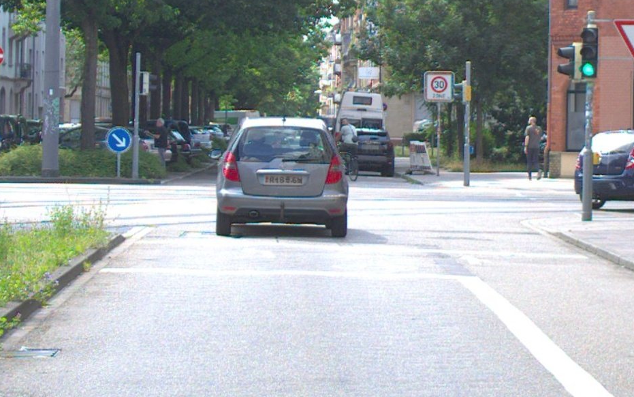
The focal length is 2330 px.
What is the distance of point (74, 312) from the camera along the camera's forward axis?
18.4 meters

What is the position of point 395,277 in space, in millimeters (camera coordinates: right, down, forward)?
(778, 765, 22952)

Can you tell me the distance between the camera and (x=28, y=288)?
60.2ft

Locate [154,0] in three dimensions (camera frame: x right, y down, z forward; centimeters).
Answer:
(-516, -626, 7426)

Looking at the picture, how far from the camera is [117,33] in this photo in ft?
221

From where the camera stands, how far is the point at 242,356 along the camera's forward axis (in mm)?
15512

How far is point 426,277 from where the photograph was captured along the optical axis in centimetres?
2291

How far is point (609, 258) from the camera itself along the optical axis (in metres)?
27.5

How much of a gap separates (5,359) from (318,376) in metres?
2.34

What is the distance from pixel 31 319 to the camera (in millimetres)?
16009

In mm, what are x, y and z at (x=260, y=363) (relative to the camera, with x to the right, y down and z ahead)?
(-362, 1049, 14956)

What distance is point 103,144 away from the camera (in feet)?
220

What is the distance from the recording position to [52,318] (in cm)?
1804
